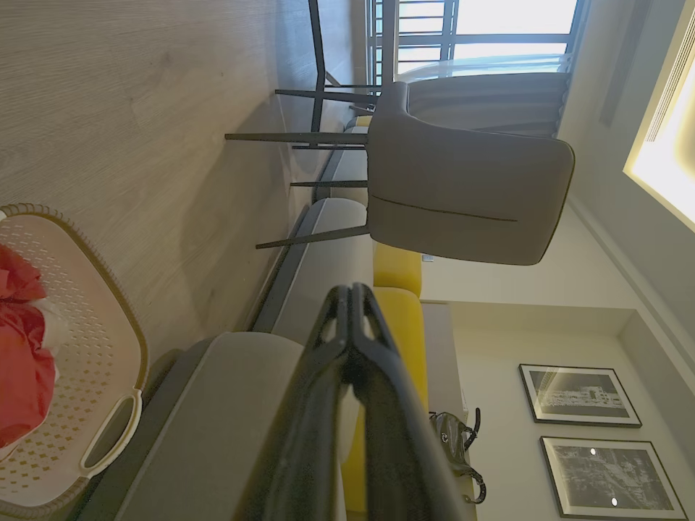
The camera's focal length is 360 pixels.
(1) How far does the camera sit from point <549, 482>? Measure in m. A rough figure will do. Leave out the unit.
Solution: 1.91
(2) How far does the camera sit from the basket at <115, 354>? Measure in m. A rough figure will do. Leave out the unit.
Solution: 0.50
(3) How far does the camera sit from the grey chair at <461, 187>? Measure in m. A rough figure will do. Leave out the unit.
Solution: 0.94
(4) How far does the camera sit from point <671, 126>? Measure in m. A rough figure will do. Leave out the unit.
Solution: 2.30
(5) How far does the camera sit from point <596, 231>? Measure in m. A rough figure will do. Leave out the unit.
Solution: 3.12
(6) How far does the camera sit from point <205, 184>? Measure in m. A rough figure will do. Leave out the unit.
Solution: 0.91
